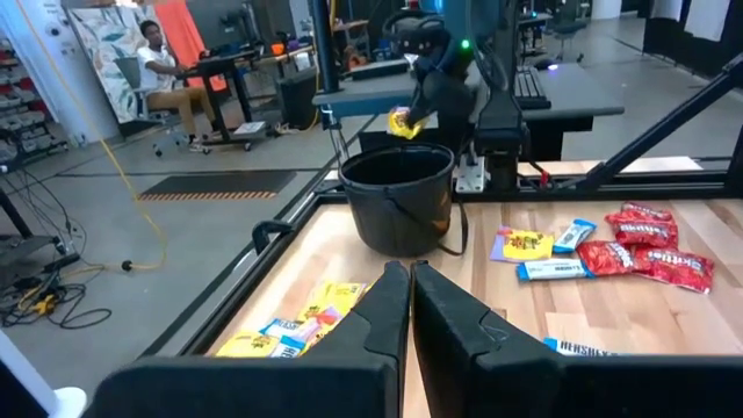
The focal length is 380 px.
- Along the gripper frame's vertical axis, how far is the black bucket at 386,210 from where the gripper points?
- 12.0 centimeters down
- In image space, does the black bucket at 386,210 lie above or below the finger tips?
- above
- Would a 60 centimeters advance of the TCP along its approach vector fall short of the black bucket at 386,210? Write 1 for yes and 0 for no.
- 0
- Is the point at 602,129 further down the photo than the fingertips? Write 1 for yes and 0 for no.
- 0
